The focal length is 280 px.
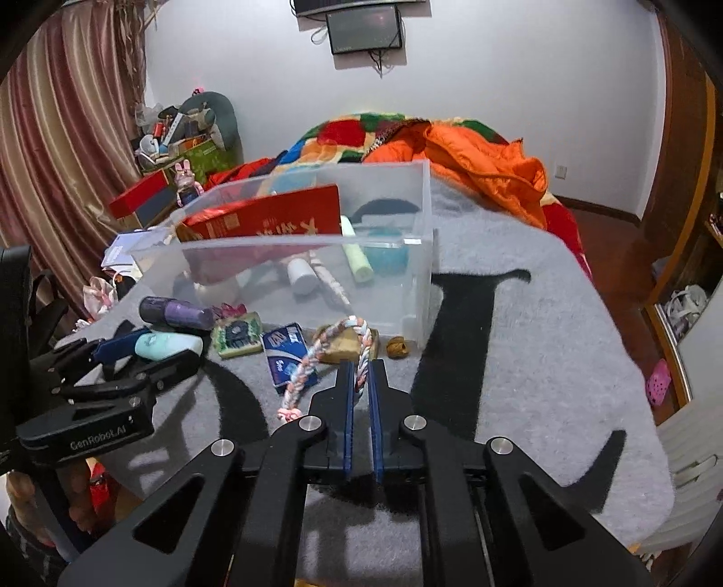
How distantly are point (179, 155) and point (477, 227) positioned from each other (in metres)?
1.789

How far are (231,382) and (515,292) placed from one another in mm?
213

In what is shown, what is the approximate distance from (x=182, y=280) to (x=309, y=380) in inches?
5.19

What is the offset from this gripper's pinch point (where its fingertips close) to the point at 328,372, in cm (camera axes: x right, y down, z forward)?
(-1.8, 0.7, 3.5)

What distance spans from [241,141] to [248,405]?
2.049m

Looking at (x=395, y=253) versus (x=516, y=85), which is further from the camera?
(x=516, y=85)

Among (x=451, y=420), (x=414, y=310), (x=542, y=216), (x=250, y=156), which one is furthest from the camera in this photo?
(x=250, y=156)

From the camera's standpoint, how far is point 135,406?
92 millimetres

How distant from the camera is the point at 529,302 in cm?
18.4

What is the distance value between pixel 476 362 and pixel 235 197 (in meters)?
0.313

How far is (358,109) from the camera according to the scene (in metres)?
1.415

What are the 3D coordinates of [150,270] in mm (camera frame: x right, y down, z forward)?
(-179, -26, 195)

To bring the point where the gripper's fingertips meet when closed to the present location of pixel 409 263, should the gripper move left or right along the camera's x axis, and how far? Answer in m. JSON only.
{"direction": "right", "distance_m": 0.026}

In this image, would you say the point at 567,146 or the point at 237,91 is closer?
the point at 567,146

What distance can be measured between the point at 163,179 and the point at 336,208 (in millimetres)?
1282

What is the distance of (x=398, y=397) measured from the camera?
9.2cm

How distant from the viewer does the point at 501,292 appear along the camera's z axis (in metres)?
0.190

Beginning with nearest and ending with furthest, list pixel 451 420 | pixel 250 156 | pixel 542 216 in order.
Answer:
pixel 451 420 < pixel 542 216 < pixel 250 156

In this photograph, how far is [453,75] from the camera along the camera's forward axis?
1.131 metres

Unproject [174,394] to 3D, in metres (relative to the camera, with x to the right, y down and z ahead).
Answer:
(-0.126, 0.066, 0.156)

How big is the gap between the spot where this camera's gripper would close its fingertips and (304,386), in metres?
0.044

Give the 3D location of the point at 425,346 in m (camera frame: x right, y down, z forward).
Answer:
(0.044, 0.029, 0.171)

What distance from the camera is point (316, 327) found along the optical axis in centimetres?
19.1

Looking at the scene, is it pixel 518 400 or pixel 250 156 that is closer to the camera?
pixel 518 400

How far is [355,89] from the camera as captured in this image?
4.322ft

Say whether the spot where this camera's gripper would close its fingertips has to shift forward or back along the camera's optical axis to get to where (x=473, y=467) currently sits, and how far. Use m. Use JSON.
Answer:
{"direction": "back", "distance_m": 0.068}

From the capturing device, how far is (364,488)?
10.8 cm
